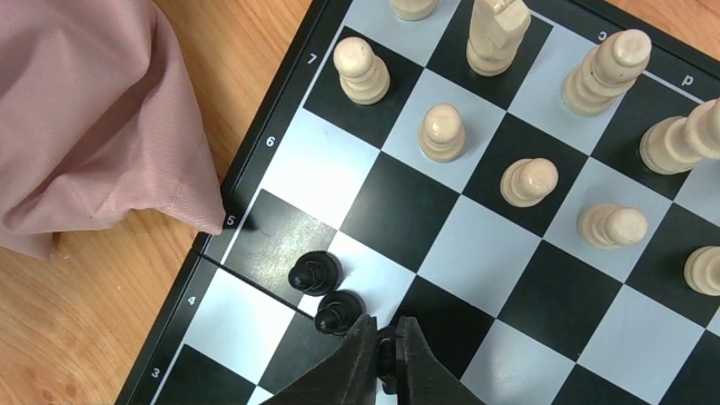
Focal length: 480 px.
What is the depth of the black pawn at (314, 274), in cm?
16.7
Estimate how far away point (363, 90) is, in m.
0.156
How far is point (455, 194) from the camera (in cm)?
16.5
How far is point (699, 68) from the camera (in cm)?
15.7
